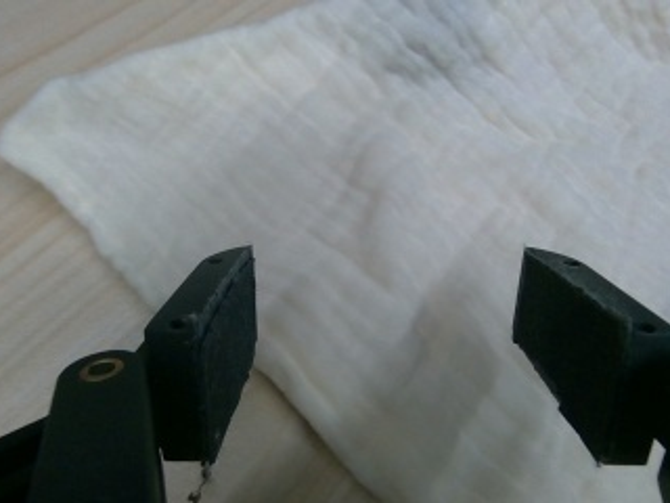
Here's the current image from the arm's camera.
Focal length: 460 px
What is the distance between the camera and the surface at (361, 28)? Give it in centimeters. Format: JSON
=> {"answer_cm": 16.1}
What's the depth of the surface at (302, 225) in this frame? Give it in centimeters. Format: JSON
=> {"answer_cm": 13.2}
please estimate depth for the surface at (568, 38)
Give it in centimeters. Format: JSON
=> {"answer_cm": 16.3}
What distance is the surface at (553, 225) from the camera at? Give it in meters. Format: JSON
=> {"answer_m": 0.135}
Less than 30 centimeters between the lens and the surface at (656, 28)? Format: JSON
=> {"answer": true}
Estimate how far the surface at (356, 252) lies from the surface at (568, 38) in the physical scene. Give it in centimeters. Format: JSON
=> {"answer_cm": 11.7}
